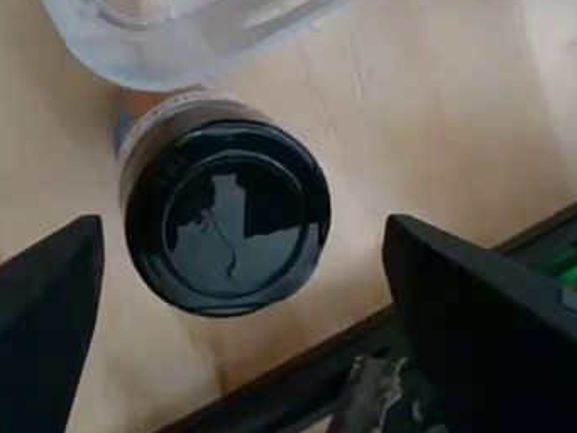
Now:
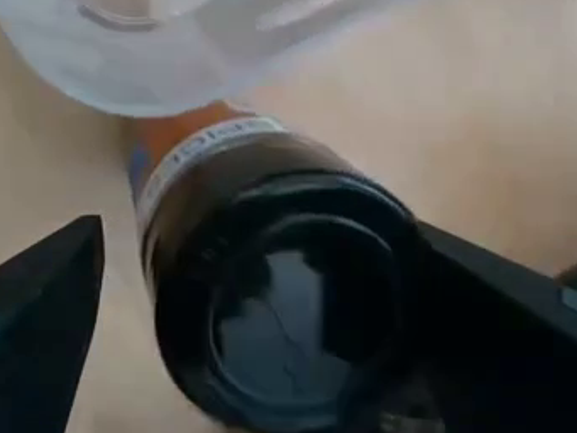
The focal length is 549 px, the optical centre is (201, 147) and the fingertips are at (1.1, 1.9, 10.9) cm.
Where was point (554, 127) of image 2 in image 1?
[495, 112]
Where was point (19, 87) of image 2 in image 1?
[45, 76]
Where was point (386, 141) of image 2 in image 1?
[354, 124]
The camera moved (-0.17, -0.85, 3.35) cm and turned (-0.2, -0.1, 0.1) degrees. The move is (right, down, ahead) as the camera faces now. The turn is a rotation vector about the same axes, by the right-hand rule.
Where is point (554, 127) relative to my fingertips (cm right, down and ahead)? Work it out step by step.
In image 1: (495, 112)
Lens distortion: small
With the camera's turn undone = (495, 112) rotated by (0.2, 0.1, -0.1) degrees = (496, 110)
Shift in x = 496 − 554 = -58 px
Pixels from centre = 496 − 201 = 295 px
Depth = (focal length × move right − pixels from centre × move ahead) / shift = (549 × (-0.17) − 295 × 3.35) / (-58) = (-93.33 − 988.25) / (-58) = -1081.58 / (-58) = 18.6 cm
Right of the camera = (x − centre x) × depth / focal length = (554 − 201) × 18.6 / 549 = 12.0 cm
Down from the camera = (y − centre y) × depth / focal length = (127 − 147) × 18.6 / 549 = -0.7 cm
Offset = (right, down, depth) − fingertips = (12.0, -0.7, 18.6) − (1.1, 1.9, 10.9) = (10.9, -2.6, 7.7) cm
Is that point where the fingertips would close? no
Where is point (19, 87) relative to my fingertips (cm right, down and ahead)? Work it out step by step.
In image 1: (45, 76)
Lens distortion: small
With the camera's turn undone = (45, 76) rotated by (0.2, 0.1, -0.1) degrees = (46, 74)
Shift in x = 46 − 19 = 27 px
Pixels from centre = 46 − 201 = -155 px
Depth = (focal length × move right − pixels from centre × move ahead) / shift = (549 × (-0.17) − (-155) × 3.35) / 27 = (-93.33 − (-519.25)) / 27 = 425.92 / 27 = 15.8 cm
Right of the camera = (x − centre x) × depth / focal length = (19 − 201) × 15.8 / 549 = -5.2 cm
Down from the camera = (y − centre y) × depth / focal length = (87 − 147) × 15.8 / 549 = -1.7 cm
Offset = (right, down, depth) − fingertips = (-5.2, -1.7, 15.8) − (1.1, 1.9, 10.9) = (-6.3, -3.6, 4.9) cm
Is that point where the fingertips would close? no
